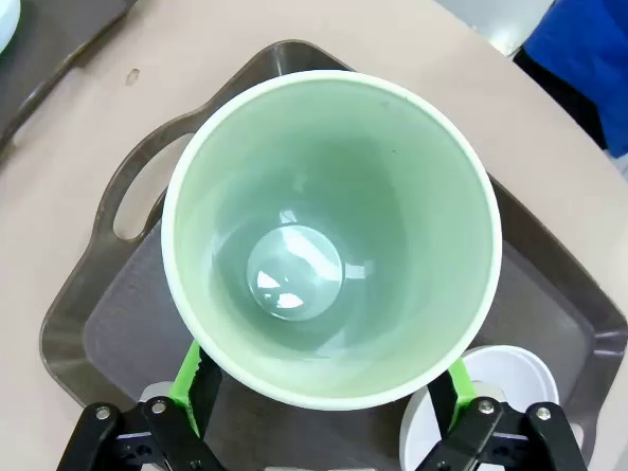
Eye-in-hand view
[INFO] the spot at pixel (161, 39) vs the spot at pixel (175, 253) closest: The spot at pixel (175, 253).
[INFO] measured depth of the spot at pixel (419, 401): 19.8 centimetres.
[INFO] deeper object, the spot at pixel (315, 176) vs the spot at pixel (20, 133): The spot at pixel (20, 133).
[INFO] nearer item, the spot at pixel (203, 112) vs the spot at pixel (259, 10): The spot at pixel (203, 112).
